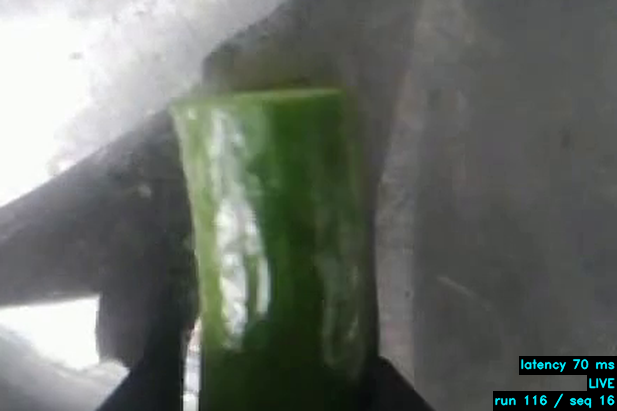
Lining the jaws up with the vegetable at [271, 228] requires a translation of 0.1 cm right and 3.9 cm up.
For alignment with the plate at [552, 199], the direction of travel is right.
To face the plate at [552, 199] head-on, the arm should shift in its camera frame up.
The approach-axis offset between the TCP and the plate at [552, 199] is 0.6 cm.
